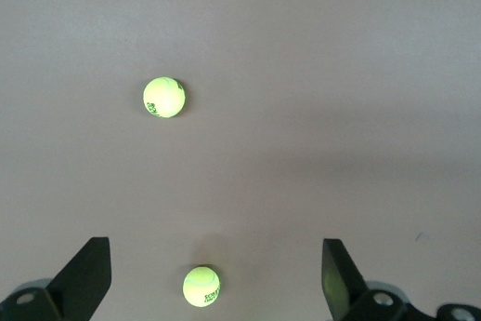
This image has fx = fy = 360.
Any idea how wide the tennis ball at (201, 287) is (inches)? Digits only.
2.7
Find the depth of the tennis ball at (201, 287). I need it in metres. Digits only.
0.650
